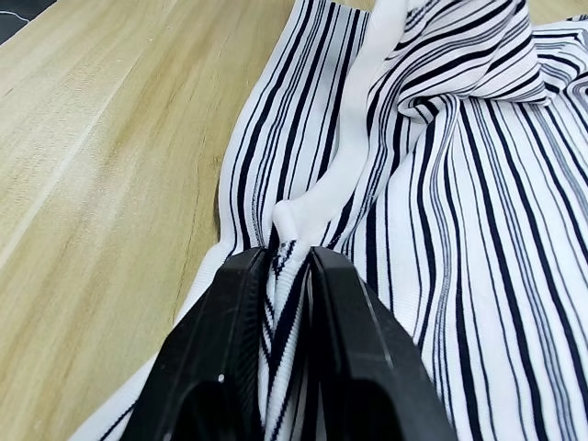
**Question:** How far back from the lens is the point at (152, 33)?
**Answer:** 19.9 cm

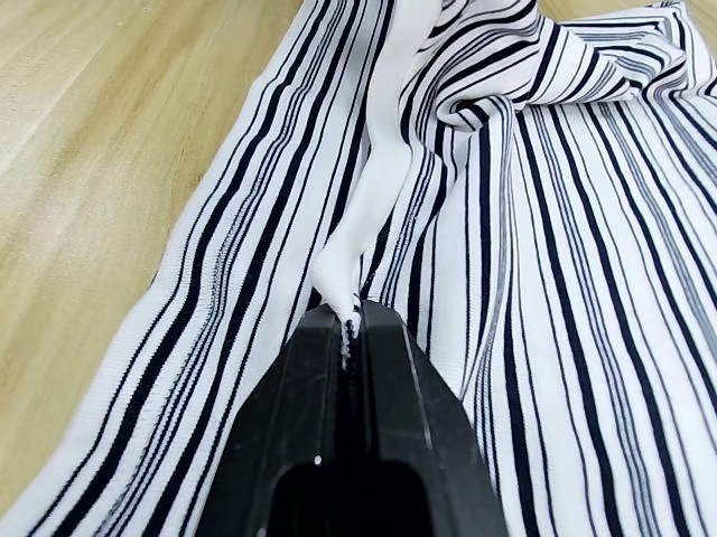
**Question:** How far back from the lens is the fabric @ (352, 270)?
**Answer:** 10.6 cm

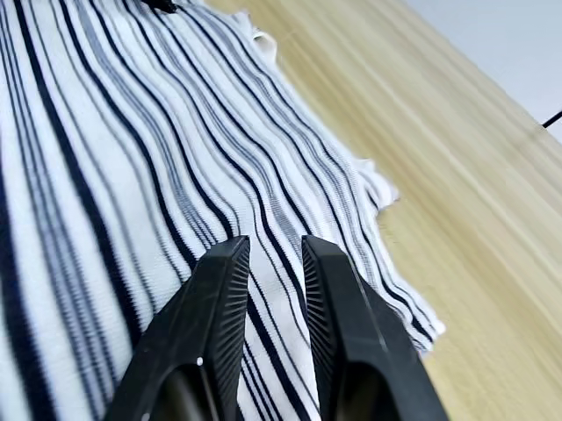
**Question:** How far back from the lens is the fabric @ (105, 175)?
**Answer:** 11.2 cm

